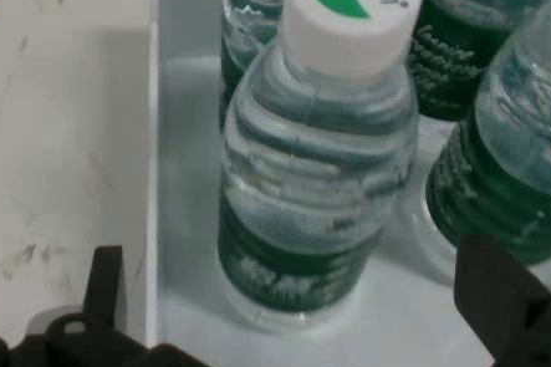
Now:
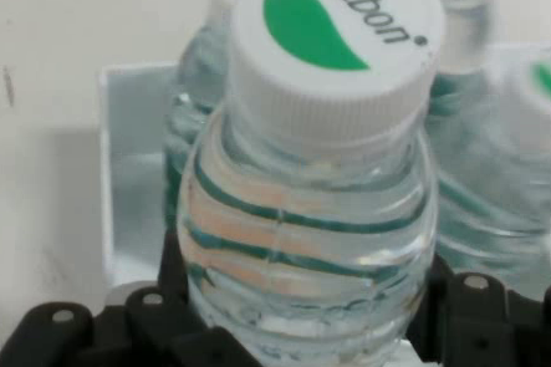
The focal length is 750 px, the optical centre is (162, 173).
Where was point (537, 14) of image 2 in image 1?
out of view
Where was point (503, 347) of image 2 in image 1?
on the gripper
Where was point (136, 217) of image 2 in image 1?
[188, 125]
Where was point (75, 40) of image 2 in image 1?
out of view
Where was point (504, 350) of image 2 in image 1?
on the gripper
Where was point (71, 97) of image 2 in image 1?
out of view
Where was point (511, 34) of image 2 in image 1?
out of view
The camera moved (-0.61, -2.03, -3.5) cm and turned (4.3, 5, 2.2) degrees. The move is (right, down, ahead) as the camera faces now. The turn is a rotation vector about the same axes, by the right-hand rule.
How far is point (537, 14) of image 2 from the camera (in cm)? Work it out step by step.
In image 1: out of view, so can't triangulate
Depth by eye ≈ 54.3 cm
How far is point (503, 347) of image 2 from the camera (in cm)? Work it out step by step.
In image 1: it moves with the camera, so can't triangulate
Depth by eye ≈ 11.8 cm
